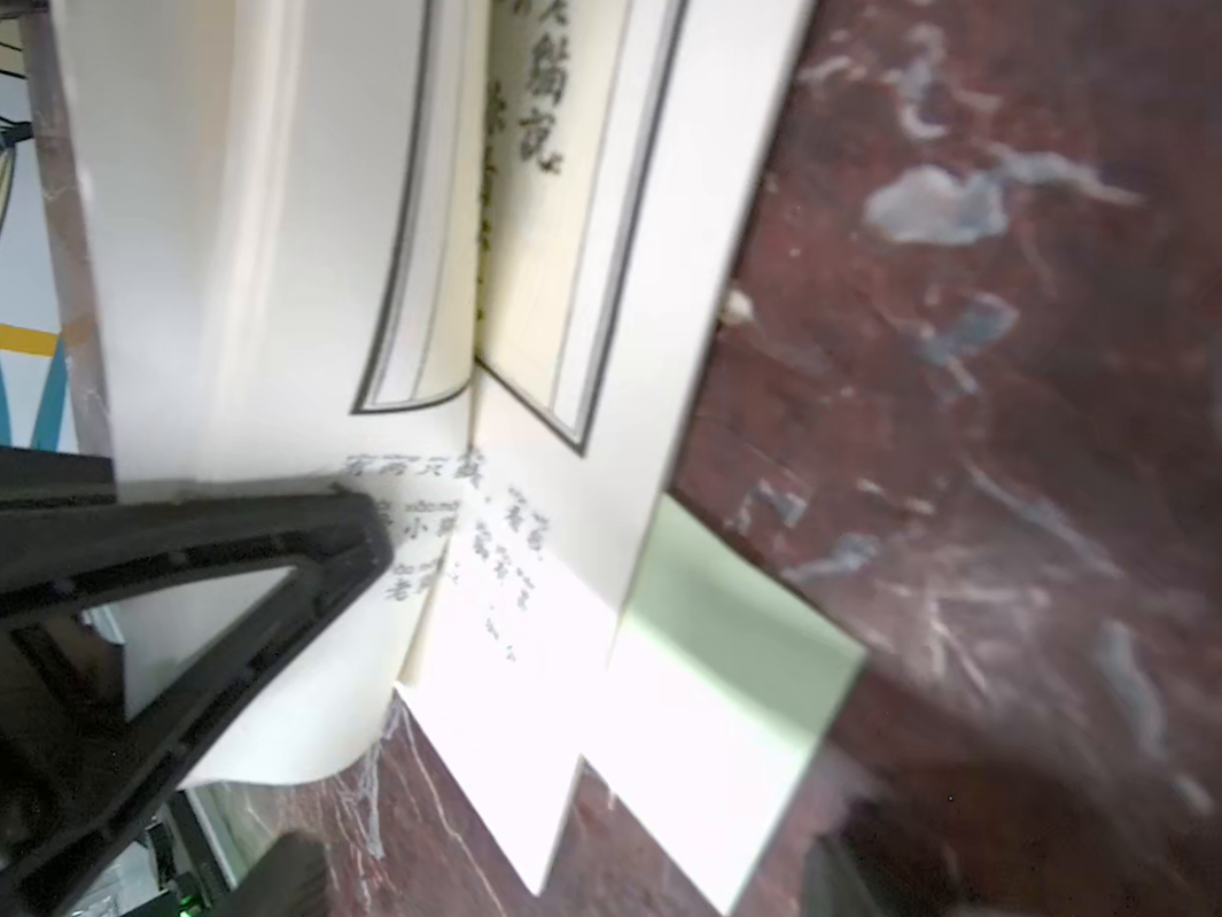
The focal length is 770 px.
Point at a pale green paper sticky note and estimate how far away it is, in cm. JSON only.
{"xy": [730, 674], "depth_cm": 10.3}
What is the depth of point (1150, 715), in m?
0.068
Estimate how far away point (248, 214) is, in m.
0.103
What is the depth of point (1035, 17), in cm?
6.5
